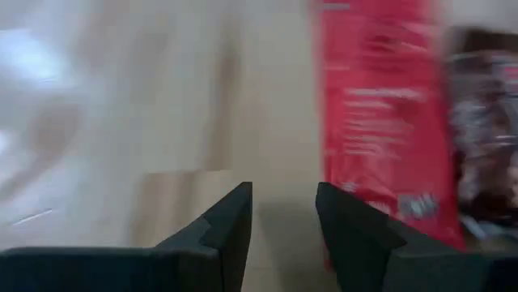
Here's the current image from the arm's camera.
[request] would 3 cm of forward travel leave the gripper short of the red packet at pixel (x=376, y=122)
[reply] no
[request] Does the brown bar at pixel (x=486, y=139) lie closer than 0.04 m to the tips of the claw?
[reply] no
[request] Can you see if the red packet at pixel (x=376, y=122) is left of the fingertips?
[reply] no
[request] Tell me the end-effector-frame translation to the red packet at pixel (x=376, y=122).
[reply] 4.2 cm to the right; 2.7 cm up; 1.8 cm forward
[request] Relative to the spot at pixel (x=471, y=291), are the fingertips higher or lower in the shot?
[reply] higher
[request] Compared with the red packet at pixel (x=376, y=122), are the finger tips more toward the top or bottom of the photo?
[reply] bottom
